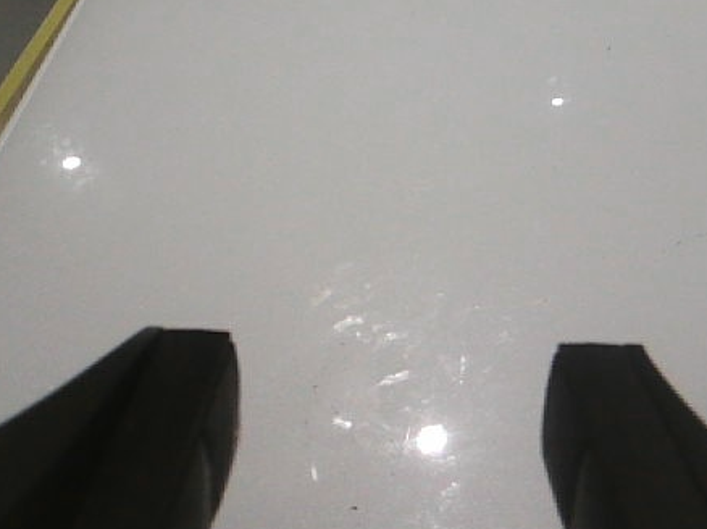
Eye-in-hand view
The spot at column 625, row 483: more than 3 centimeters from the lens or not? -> yes
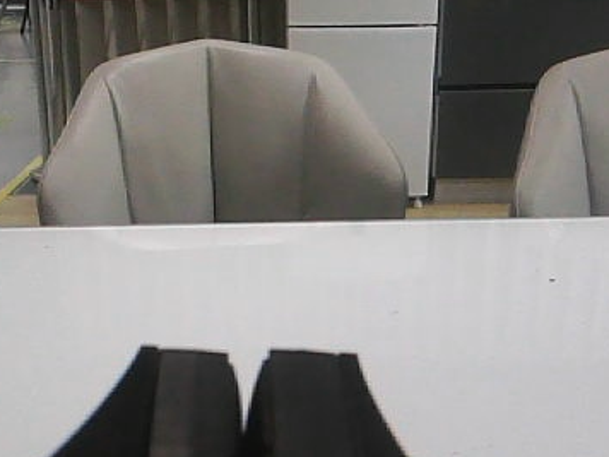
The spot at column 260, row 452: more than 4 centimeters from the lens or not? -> yes
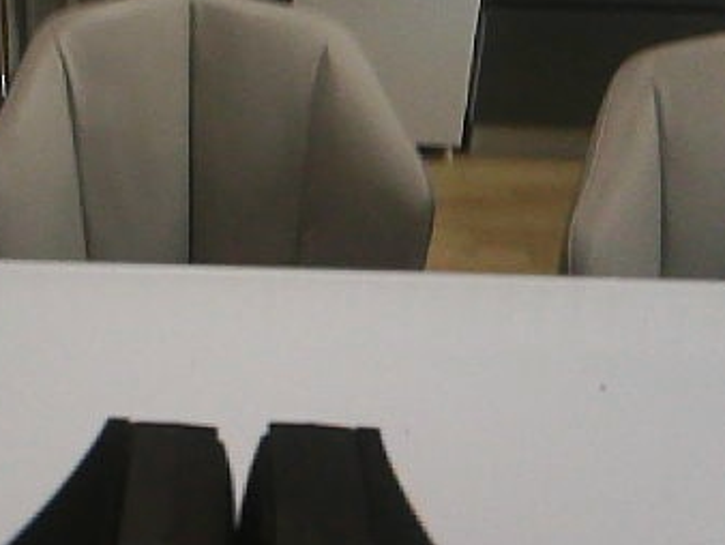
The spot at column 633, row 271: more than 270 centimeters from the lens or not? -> no
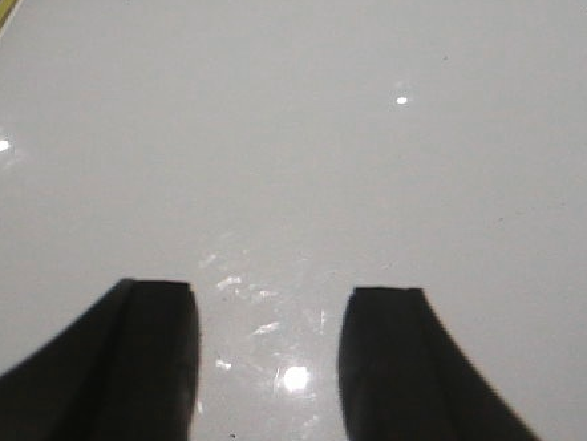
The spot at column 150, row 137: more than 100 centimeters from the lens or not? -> no
